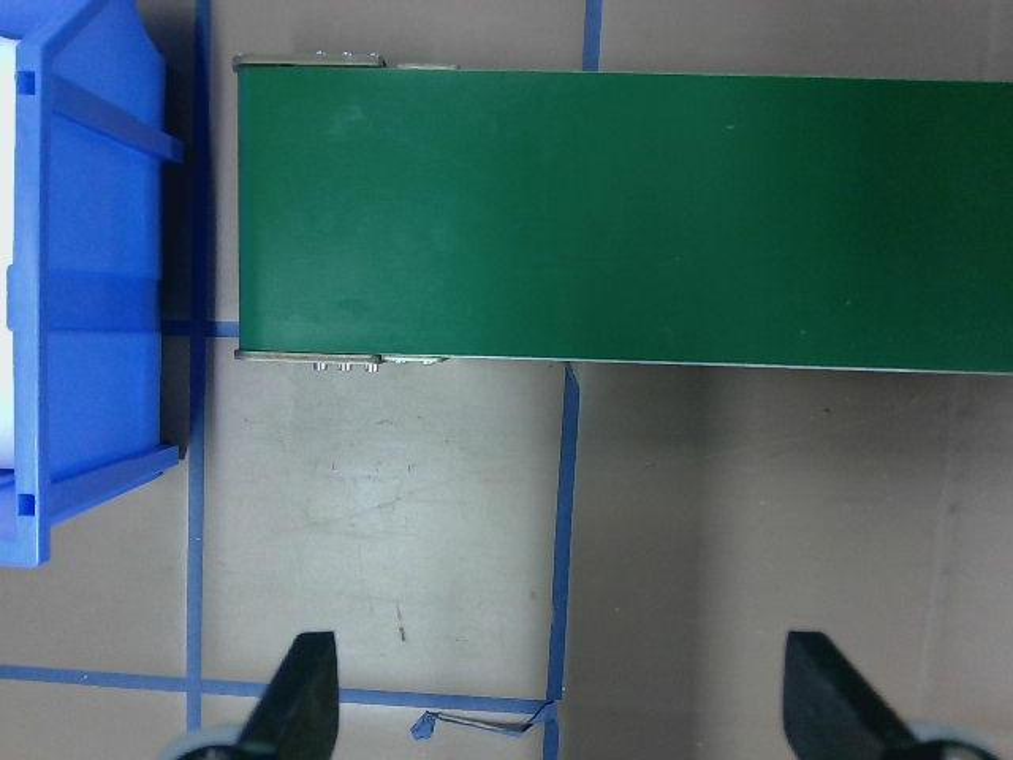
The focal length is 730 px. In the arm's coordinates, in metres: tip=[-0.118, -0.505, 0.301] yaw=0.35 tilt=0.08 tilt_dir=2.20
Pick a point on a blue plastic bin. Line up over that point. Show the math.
Blue plastic bin: pixel (92, 146)
Going straight down, the gripper lands at: (545, 454)
Error right in the picture ≈ -0.229 m
Error up in the picture ≈ 0.175 m
Picture right, in the arm's axes = (cos(yaw), sin(yaw)) = (cos(0.35), sin(0.35)) = (0.939, 0.343)
Picture up, in the arm's axes = (-sin(yaw), cos(yaw)) = (-0.343, 0.939)
Move = error right × picture right + error up × picture up = -0.229 × (0.939, 0.343) + 0.175 × (-0.343, 0.939) = (-0.275, 0.086) m
Goal = tip + move = (-0.118, -0.505) + (-0.275, 0.086) = (-0.393, -0.419) m
Length of the move = √((-0.275)² + 0.086²) = 0.288 m
Lined up to begin with (within 0.02 m)? 0.288 ≥ 0.02, so no
